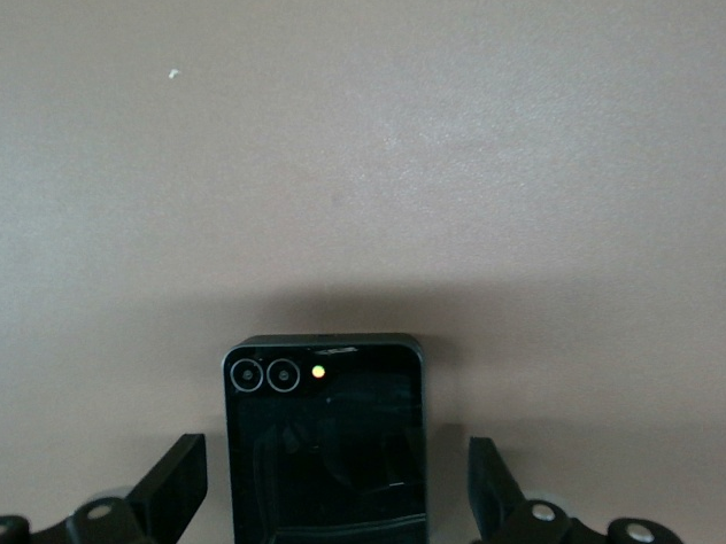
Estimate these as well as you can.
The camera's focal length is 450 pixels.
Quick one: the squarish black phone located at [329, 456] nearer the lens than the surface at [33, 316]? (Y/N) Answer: Y
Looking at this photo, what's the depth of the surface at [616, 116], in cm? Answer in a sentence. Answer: The range from the camera to the surface at [616, 116] is 14.9 cm.
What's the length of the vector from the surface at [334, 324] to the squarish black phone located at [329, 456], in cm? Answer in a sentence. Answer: Taking depth into account, the surface at [334, 324] and the squarish black phone located at [329, 456] are 4.6 cm apart.
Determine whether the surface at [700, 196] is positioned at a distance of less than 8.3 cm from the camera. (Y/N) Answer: N
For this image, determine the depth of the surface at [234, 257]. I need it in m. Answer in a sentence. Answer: Along the camera's viewing axis, the surface at [234, 257] is 0.168 m out.
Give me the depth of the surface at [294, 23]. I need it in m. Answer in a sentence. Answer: Seen from the camera, the surface at [294, 23] lies at a depth of 0.158 m.
